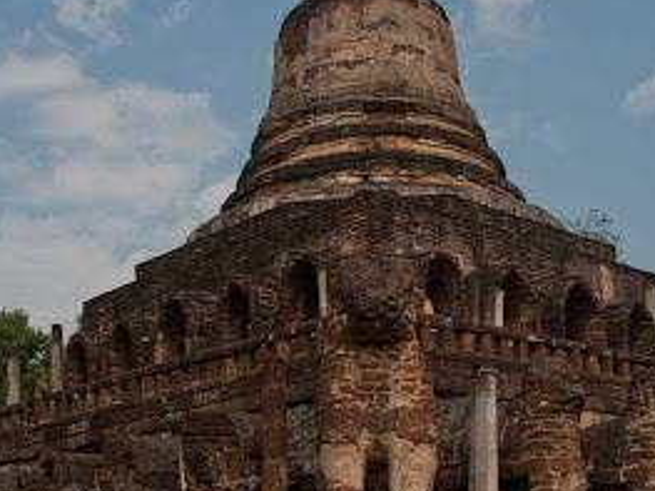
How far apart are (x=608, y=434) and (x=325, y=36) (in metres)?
11.4

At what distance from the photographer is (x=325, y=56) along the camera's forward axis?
21.8 m

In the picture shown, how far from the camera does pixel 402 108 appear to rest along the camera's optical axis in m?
20.7

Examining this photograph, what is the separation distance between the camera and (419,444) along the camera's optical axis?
10054 mm

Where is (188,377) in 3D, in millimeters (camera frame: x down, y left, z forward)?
(1773, 1877, 16315)

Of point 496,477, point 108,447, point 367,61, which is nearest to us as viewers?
point 496,477

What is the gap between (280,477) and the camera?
11.2 m

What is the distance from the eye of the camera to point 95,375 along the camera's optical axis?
815 inches

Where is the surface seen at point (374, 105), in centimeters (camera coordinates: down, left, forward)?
(-236, -79, 2067)

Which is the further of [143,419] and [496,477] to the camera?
[143,419]

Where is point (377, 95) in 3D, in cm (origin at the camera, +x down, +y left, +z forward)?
(-257, -85, 2097)

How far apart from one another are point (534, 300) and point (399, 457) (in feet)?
27.7

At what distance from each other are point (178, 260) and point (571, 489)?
32.3 ft

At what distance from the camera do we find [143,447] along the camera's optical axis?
1352cm

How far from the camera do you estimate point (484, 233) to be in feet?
57.9

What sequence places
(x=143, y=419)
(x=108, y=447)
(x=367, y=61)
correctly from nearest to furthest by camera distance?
(x=108, y=447) → (x=143, y=419) → (x=367, y=61)

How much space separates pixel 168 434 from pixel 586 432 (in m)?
4.94

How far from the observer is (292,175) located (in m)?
20.0

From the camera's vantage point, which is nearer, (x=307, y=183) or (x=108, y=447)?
(x=108, y=447)

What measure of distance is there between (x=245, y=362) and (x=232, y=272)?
3.04m

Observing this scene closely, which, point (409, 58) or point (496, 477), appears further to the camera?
point (409, 58)

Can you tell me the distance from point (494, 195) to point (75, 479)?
8463 millimetres

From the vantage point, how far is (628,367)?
1671 cm
